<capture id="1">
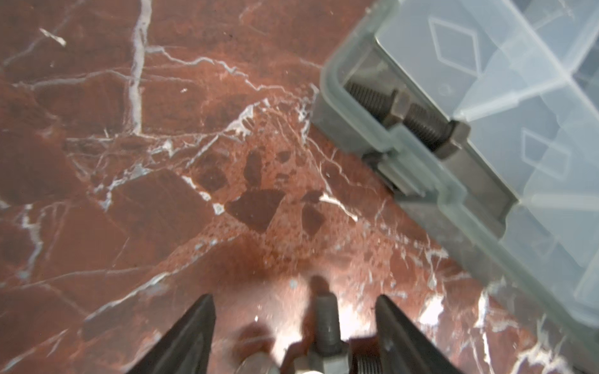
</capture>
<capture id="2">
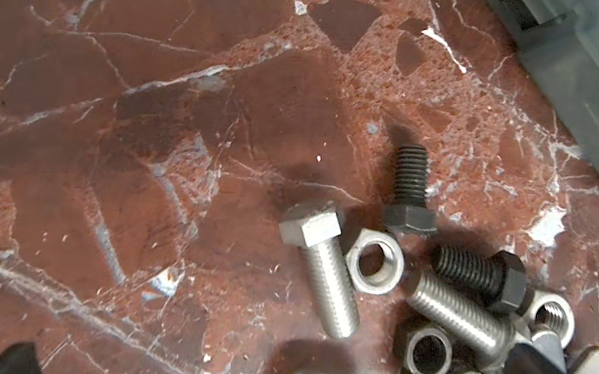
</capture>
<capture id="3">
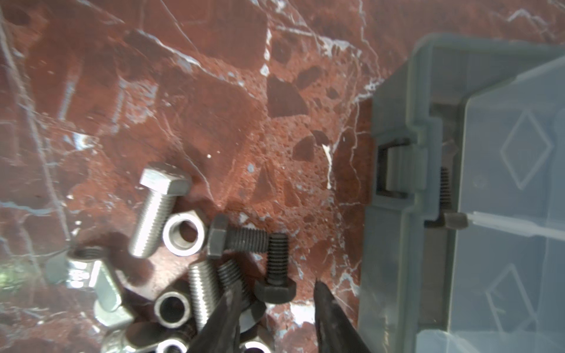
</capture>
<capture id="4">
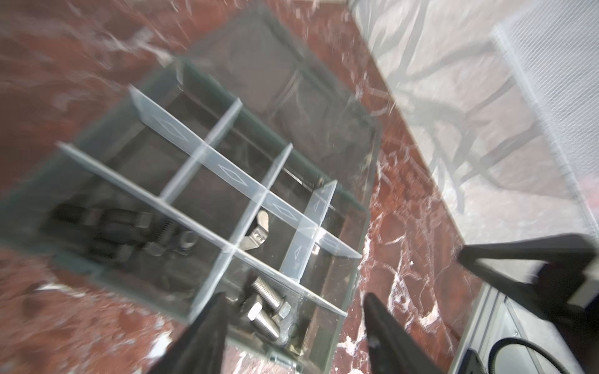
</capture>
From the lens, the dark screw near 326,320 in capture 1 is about one hundred sixteen millimetres away.
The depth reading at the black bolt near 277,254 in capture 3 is one hundred sixteen millimetres.
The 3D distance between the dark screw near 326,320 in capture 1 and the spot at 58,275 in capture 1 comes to one hundred thirty-seven millimetres.
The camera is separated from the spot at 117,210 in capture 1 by one hundred nine millimetres.
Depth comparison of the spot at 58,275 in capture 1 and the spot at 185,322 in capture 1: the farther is the spot at 58,275 in capture 1.
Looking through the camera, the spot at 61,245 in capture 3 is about one hundred twenty-three millimetres away.
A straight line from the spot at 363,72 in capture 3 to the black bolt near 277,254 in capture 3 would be one hundred twenty-one millimetres long.
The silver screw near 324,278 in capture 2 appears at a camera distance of one hundred eighty-seven millimetres.
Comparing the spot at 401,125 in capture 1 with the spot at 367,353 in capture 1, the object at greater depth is the spot at 367,353 in capture 1.
